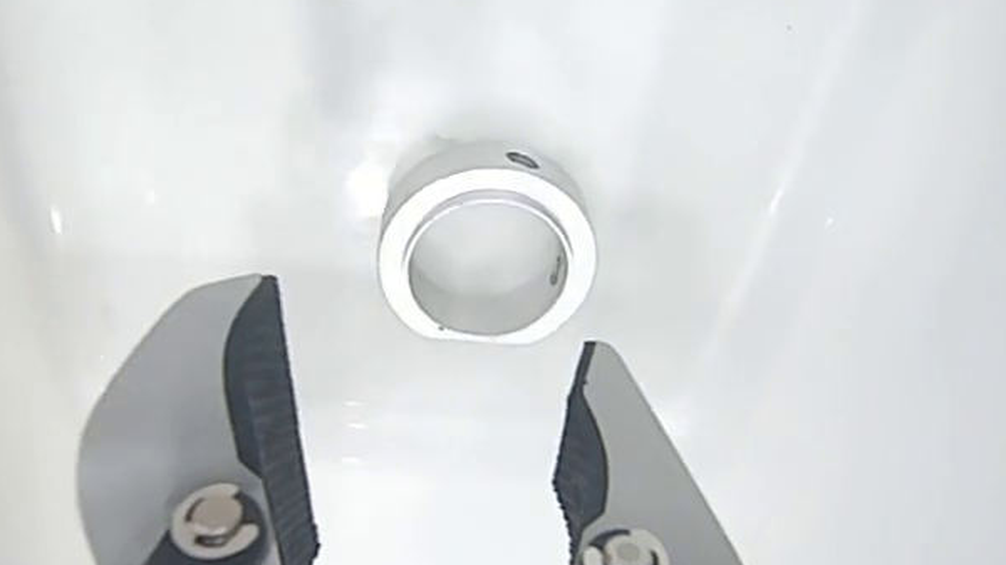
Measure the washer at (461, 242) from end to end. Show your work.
Real size ~ 4.7 cm
Edge pixels: (379, 242), (594, 242)
Size in pixels = 594 - 379 = 215 px
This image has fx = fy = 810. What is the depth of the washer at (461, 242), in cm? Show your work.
Depth = focal length * real size / size in pixels = 810 * 4.7 / 215 = 17.7 cm
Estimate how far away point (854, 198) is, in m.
0.18
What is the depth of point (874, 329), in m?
0.21
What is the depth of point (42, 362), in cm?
21.9
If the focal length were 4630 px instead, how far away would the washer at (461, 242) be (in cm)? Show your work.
Depth = focal length * real size / size in pixels = 4630 * 4.7 / 215 = 101.2 cm
